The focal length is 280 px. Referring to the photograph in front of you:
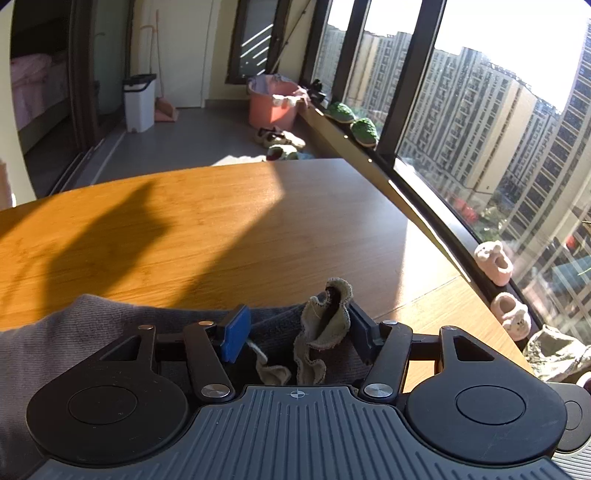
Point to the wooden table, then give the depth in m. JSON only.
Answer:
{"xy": [229, 229], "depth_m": 0.267}

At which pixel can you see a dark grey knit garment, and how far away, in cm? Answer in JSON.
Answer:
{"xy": [74, 332], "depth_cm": 14.2}

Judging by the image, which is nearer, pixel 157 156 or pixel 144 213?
pixel 144 213

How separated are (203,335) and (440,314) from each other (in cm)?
23.2

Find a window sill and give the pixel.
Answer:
(406, 177)

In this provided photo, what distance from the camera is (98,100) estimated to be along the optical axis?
1438mm

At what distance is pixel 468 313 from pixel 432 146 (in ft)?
3.640

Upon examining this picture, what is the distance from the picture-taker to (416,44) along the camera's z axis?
0.923m

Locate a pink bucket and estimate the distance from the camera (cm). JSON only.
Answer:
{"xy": [273, 107], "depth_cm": 171.5}

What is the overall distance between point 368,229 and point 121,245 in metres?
0.264

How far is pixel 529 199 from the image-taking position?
75.4 cm

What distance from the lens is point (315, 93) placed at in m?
1.985

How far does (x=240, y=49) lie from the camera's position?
191.4 centimetres

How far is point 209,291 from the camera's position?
0.691 ft

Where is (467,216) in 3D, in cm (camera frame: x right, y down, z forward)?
(73.8, -11.8, 102.4)

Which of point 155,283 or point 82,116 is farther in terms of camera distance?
point 82,116

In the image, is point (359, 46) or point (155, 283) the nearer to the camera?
point (155, 283)

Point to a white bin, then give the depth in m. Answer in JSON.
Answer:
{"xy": [139, 102], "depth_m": 1.445}

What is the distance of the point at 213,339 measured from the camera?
94 millimetres

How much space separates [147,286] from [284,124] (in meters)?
1.870

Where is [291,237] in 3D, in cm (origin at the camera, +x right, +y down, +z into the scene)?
(-0.5, -0.6, 27.7)

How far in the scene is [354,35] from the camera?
4.621 ft
